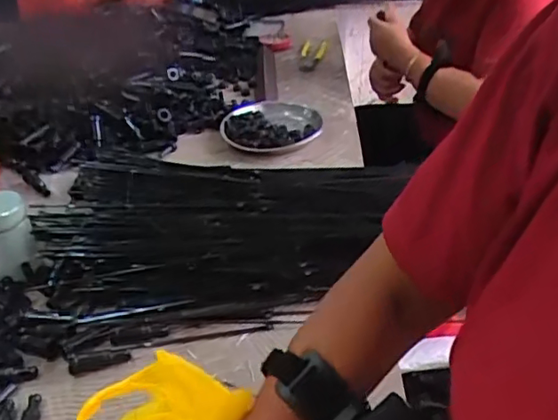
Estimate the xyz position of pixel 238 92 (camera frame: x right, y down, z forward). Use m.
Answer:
(-0.094, -0.272, 1.333)

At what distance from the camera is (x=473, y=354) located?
0.286 metres

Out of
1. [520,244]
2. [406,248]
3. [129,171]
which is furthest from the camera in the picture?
[129,171]

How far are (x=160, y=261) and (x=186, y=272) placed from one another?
0.119 feet

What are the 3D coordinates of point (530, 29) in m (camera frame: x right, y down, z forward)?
(0.125, -0.090, 0.286)

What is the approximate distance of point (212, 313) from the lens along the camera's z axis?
2.287ft

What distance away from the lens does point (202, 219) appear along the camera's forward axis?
0.755 m

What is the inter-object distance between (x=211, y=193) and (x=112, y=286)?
186mm

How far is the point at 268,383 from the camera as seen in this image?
0.379m

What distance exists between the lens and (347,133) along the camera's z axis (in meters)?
1.116

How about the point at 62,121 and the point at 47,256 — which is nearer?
the point at 47,256

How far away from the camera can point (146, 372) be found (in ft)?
1.312

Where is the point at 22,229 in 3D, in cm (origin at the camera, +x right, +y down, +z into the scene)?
(-32.6, 2.4, 72.7)

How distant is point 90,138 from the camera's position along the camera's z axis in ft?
3.541

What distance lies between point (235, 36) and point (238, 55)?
190mm

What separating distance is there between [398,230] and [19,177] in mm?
844

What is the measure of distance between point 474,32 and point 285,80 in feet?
1.432

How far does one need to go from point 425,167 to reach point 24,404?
492 millimetres

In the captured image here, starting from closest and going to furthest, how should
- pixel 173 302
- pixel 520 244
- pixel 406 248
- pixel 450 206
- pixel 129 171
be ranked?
pixel 520 244
pixel 450 206
pixel 406 248
pixel 173 302
pixel 129 171

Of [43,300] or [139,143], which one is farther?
[139,143]

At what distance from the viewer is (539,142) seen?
9.99 inches

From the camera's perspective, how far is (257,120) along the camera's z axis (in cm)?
111.8
